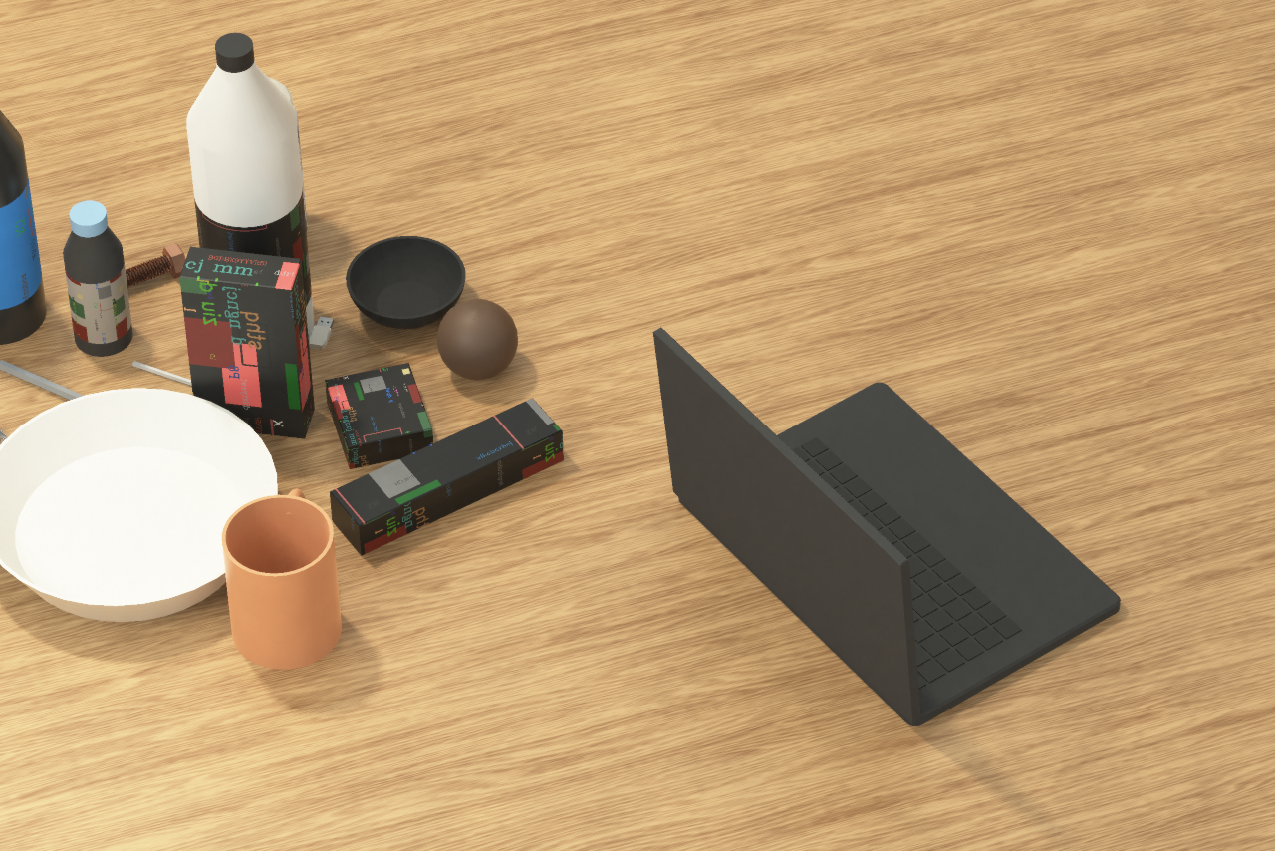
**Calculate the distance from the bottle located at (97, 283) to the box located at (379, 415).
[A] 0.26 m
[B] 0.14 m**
A

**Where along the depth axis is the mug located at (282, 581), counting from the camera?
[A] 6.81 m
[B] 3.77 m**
B

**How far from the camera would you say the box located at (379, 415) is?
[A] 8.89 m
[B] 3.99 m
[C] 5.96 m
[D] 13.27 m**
B

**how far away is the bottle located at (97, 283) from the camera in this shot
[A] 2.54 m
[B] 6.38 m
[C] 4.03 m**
C

